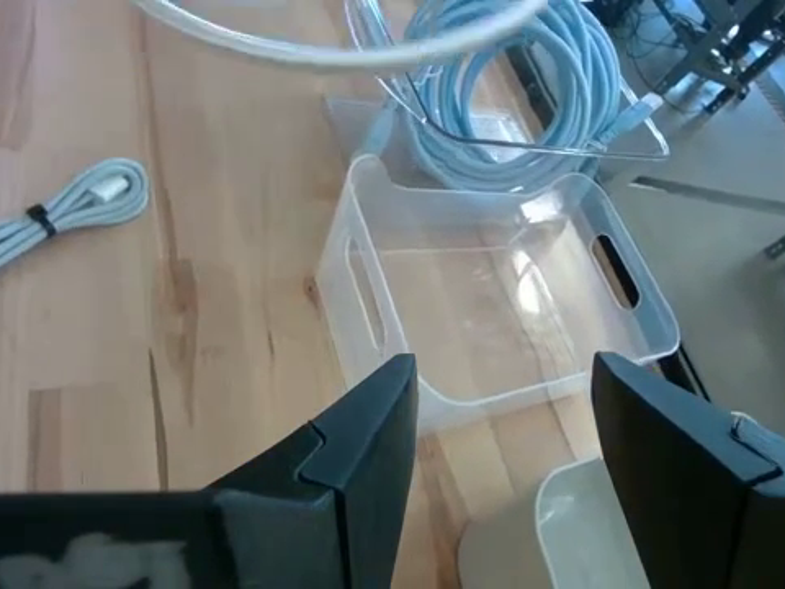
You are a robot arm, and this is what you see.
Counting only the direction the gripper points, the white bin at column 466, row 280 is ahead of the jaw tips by 0.258 m.
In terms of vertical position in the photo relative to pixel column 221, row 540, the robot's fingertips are further up.
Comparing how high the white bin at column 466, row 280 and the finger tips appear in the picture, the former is higher.
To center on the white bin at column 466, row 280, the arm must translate left.
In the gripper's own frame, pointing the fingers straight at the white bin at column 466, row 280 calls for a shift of 0.011 m left and 0.068 m down.
